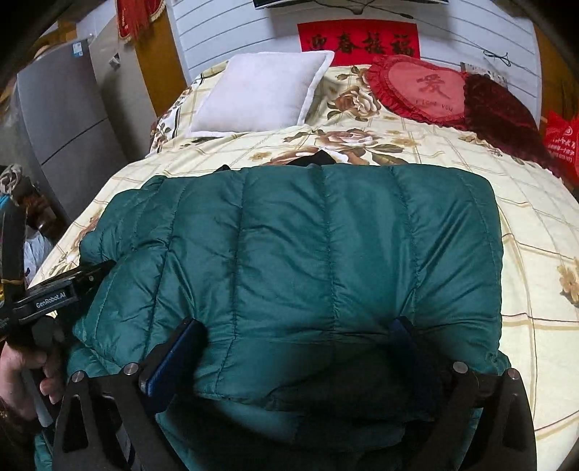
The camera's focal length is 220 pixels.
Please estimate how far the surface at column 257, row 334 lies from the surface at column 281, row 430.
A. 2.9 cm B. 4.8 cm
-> B
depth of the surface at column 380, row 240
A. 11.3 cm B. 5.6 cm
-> A
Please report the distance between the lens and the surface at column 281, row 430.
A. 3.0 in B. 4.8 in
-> A
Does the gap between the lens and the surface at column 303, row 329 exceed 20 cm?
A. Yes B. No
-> B
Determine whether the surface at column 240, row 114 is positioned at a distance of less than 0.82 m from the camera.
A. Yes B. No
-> A
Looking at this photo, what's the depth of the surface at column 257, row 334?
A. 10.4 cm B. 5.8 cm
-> A
